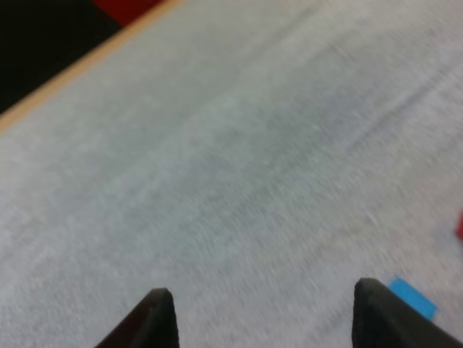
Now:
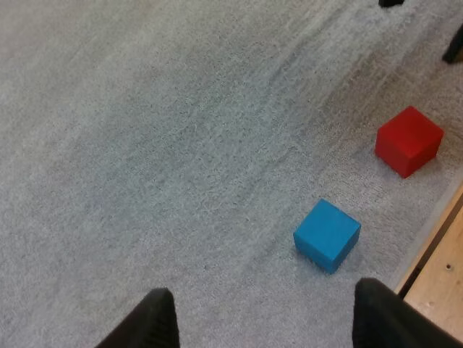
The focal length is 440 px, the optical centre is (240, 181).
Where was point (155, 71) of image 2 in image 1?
[240, 132]
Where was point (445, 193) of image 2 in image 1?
out of view
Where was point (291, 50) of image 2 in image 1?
[373, 123]
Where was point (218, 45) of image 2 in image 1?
[302, 112]
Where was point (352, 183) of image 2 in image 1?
[430, 263]
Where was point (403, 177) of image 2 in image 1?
out of view
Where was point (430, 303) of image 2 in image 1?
out of view
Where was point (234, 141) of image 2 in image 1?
[309, 205]
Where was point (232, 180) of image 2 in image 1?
[304, 244]
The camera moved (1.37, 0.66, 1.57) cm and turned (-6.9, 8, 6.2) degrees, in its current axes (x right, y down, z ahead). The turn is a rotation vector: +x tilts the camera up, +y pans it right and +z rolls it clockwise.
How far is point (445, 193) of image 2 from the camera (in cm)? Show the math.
In image 1: out of view, so can't triangulate
Depth ≈ 39.8 cm
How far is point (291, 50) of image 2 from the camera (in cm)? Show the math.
In image 1: (373, 123)
Lens distortion: small
Corrected for the turn = (373, 123) rotated by (6.9, -8, -6.2) degrees = (301, 60)
Shift in x = 301 - 291 = 10 px
Pixels from centre = 301 - 240 = 61 px
Depth = (focal length × move right - pixels from centre × move ahead) / shift = (440 × 1.37 - 61 × 1.57) / 10 = (602.8 - 95.77) / 10 = 507.03 / 10 = 50.7 cm
